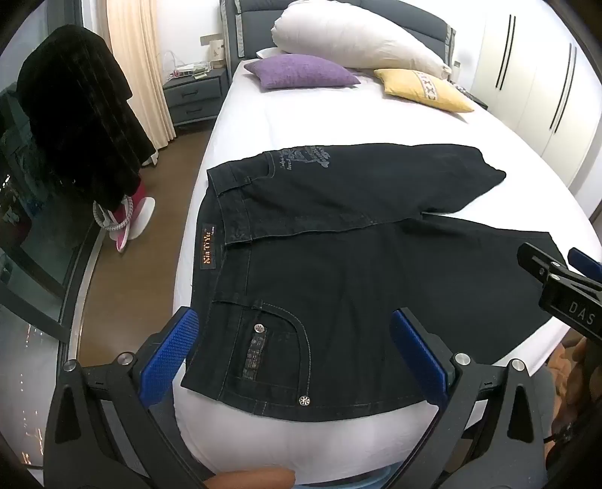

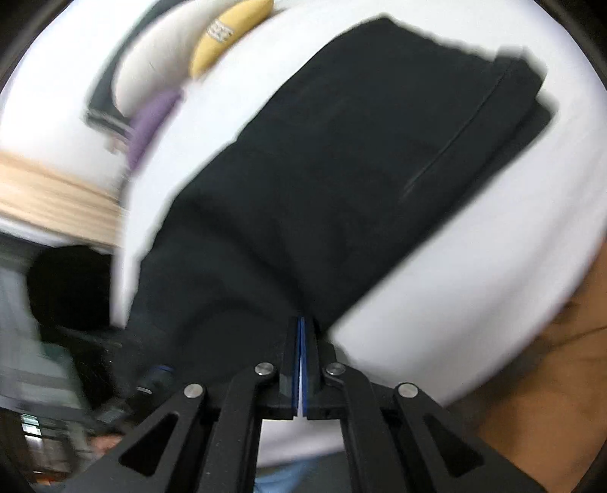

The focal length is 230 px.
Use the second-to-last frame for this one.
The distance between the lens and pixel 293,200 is 33.3 centimetres.
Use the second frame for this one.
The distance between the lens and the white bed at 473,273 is 10.1 centimetres.
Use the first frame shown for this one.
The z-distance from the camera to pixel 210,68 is 131.3 centimetres.
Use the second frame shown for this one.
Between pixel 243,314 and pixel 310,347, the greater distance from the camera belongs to pixel 243,314.
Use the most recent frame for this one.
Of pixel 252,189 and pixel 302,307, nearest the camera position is pixel 302,307.
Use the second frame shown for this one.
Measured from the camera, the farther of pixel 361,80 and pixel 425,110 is pixel 361,80.
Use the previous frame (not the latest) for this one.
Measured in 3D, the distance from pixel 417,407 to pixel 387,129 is 67.0 centimetres.
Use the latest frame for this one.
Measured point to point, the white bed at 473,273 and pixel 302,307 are 10.6 centimetres apart.
